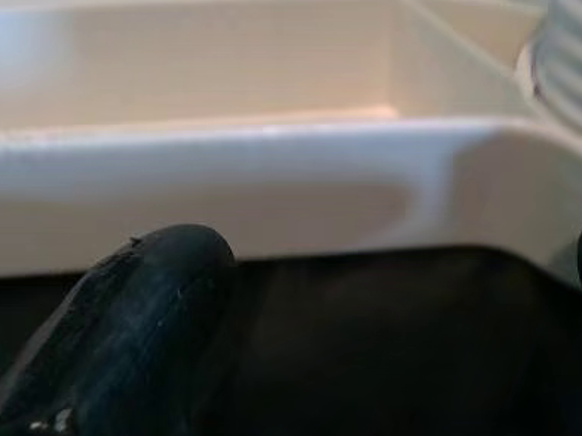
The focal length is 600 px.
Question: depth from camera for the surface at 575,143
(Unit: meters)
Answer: approx. 0.100 meters

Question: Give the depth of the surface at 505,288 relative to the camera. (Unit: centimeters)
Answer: approx. 12.0 centimeters

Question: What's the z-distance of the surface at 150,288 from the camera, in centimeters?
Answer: approx. 7.5 centimeters

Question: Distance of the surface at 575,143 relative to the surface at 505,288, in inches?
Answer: approx. 1.4 inches

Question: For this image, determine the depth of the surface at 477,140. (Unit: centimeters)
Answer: approx. 10.5 centimeters

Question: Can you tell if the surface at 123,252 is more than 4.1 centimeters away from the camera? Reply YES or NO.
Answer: YES

